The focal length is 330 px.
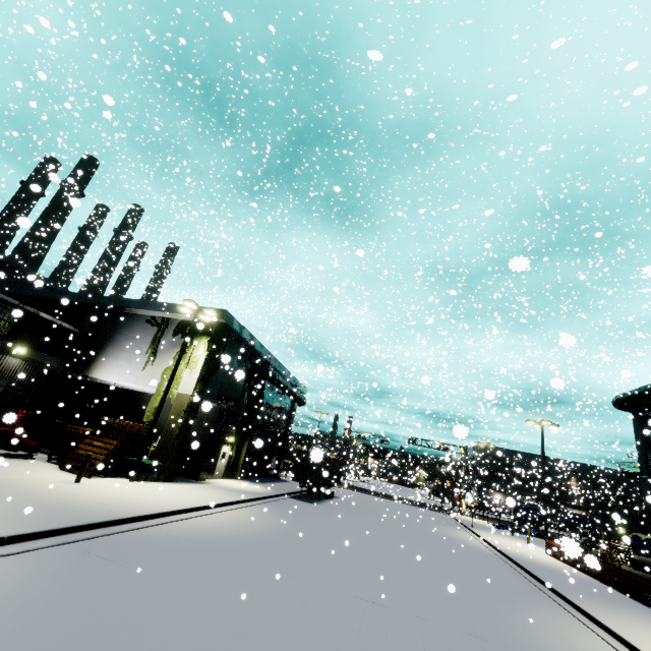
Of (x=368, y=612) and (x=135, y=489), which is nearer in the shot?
(x=368, y=612)

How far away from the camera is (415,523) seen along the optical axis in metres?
27.5

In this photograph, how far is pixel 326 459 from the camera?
27.6 m

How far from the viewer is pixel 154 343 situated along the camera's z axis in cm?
2255

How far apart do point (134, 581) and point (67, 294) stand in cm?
2483

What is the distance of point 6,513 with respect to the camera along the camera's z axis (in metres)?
8.63

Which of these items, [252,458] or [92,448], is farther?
[252,458]

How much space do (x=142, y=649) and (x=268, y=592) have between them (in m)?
3.67

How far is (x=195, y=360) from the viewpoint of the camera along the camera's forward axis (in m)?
20.6

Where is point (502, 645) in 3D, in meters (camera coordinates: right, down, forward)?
(4.43, 7.99, 8.12)

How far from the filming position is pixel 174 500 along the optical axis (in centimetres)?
1442

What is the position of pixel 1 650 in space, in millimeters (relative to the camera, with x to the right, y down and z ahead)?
(-4428, 4442, 4449)

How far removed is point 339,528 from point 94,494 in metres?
12.1

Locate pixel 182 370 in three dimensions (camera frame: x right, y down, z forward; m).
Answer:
(-9.32, 2.95, 21.22)

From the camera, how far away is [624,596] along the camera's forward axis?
15.8 metres

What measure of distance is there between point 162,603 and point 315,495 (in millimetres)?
26841

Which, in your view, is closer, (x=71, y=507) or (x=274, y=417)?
(x=71, y=507)

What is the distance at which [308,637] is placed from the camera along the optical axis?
6492 millimetres

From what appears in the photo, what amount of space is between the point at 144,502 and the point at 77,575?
259 inches

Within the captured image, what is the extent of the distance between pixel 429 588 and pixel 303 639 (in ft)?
22.9

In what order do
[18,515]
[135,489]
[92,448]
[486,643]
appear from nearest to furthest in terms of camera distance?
[486,643] → [18,515] → [135,489] → [92,448]

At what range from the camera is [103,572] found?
285 inches

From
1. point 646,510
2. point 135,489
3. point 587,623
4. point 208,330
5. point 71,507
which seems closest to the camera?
point 71,507
